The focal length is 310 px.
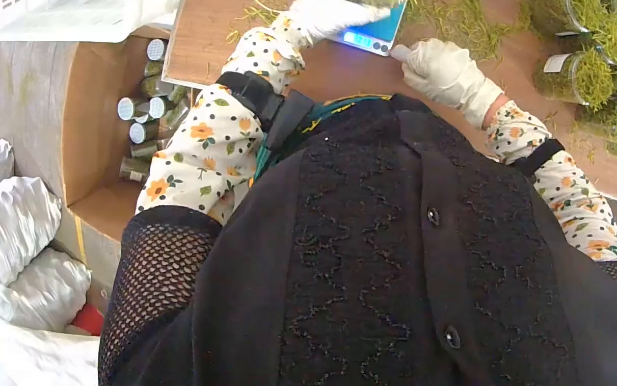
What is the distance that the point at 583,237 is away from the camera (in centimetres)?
21.7

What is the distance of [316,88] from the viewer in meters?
0.466

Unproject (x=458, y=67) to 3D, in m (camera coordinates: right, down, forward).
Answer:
(0.192, -0.163, 0.350)

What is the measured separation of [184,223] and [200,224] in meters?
0.012

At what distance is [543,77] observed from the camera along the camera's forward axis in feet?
1.296

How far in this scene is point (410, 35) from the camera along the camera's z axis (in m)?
0.429

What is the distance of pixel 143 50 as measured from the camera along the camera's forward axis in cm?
103.1

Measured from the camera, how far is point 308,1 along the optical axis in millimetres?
305

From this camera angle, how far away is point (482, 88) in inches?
13.15

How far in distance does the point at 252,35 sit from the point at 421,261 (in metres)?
0.290

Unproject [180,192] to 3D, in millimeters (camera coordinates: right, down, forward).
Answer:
(-106, 2, 242)

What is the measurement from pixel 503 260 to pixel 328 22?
0.295m

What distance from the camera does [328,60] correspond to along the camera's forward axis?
0.452 metres

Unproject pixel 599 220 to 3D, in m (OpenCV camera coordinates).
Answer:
(0.294, 0.040, 0.218)

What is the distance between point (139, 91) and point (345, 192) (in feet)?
4.136

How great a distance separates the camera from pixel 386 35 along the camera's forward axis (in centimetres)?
42.3
